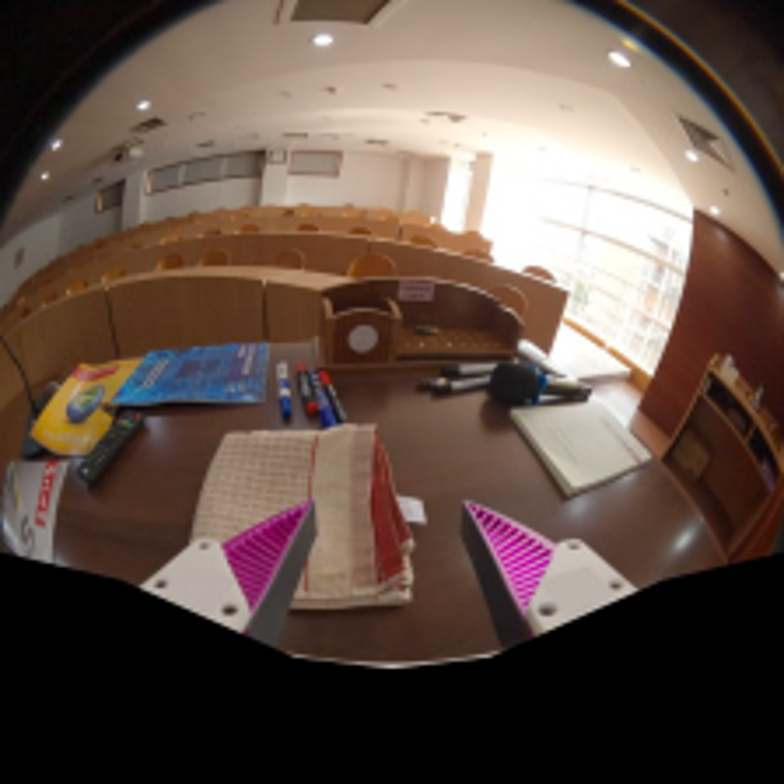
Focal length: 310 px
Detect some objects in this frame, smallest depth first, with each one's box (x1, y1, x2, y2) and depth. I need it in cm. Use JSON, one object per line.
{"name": "folded beige red cloth", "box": [192, 424, 413, 609], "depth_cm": 24.9}
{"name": "marker pen", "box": [308, 371, 336, 427], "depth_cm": 40.2}
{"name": "white notebook", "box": [511, 399, 651, 497], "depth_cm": 41.6}
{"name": "marker pen", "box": [294, 364, 318, 416], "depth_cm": 43.0}
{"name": "blue booklet", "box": [112, 343, 270, 406], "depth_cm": 43.7}
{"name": "black microphone", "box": [486, 364, 592, 406], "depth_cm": 49.0}
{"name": "wooden desk organizer", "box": [322, 280, 522, 364], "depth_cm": 49.1}
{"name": "wooden chair", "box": [490, 284, 528, 326], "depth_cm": 188.5}
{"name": "wooden chair", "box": [273, 248, 304, 270], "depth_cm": 220.8}
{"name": "wooden chair", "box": [154, 252, 186, 273], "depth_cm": 223.0}
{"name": "wooden chair", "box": [196, 248, 231, 266], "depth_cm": 227.2}
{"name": "wooden chair", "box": [346, 252, 396, 280], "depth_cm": 238.6}

